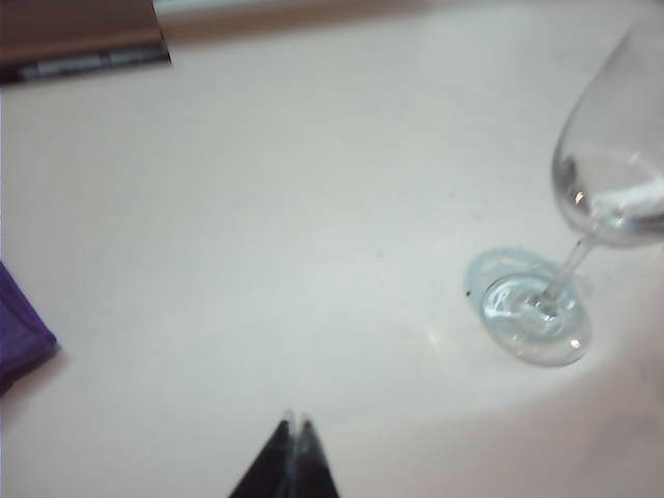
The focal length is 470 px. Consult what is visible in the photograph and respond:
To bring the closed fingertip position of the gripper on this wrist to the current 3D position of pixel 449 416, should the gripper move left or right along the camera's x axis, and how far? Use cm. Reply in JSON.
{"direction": "right", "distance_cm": 7.5}

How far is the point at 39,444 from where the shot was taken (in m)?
0.263

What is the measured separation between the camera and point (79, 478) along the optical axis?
0.253 metres

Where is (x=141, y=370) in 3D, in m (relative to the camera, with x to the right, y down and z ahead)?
(-0.124, 0.075, 0.294)

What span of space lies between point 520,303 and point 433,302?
61mm

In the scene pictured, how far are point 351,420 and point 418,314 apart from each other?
90 millimetres

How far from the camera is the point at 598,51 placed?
59.6 centimetres

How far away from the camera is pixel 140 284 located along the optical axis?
336 mm

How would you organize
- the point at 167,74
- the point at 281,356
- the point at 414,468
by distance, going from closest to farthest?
1. the point at 414,468
2. the point at 281,356
3. the point at 167,74

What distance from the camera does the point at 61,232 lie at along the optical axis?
0.364m

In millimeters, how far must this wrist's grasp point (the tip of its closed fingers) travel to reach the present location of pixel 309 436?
192

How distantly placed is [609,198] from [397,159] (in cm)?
23.6

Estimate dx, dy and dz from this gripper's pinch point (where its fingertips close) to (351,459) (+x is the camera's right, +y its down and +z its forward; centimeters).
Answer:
(1.5, 8.0, 17.2)

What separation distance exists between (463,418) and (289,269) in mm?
157

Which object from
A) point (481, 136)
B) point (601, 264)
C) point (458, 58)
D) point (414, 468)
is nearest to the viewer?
point (414, 468)

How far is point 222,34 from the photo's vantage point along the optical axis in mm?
579

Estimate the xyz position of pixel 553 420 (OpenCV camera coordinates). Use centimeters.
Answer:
(12.9, 10.3, 28.7)

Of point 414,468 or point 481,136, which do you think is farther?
point 481,136

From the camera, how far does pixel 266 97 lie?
49.7 cm

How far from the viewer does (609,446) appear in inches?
10.94

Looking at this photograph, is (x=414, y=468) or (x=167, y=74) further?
(x=167, y=74)

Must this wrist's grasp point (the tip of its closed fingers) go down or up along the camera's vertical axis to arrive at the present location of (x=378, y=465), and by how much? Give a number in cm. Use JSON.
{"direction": "down", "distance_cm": 8.3}

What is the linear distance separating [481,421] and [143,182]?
32.4 cm

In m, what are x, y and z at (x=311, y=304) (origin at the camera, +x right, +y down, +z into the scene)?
(-0.021, 0.038, 0.332)

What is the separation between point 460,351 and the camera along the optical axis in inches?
12.35

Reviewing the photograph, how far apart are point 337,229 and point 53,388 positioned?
219 millimetres

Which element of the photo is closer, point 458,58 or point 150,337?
point 150,337
